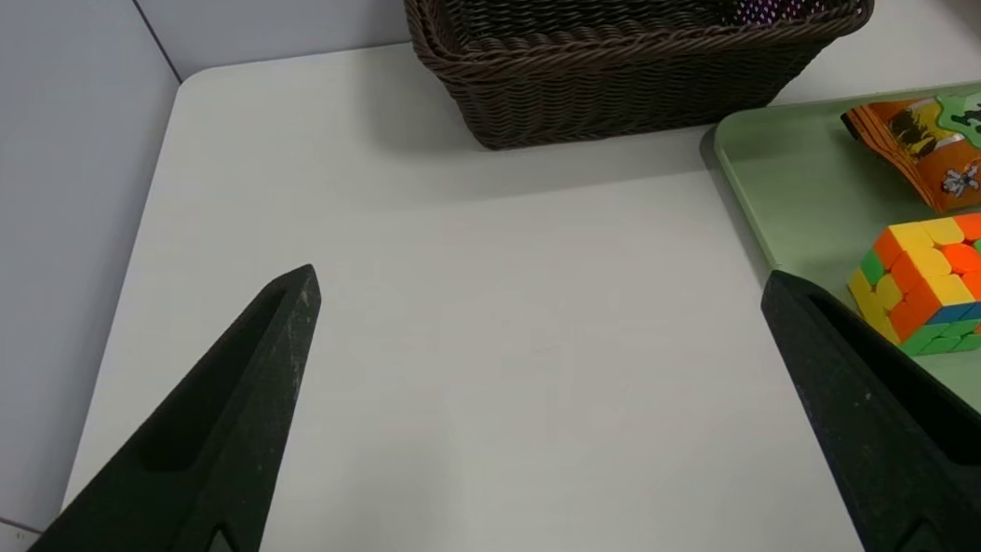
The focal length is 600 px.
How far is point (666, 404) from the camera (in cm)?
33.5
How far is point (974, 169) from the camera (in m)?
0.369
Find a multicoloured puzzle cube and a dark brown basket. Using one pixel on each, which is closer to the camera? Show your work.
Multicoloured puzzle cube: at (943, 285), depth ≈ 30.0 cm
Dark brown basket: at (575, 52), depth ≈ 35.9 cm
Comparison: 30.0 < 35.9
Closer: multicoloured puzzle cube
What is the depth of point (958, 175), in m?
0.371
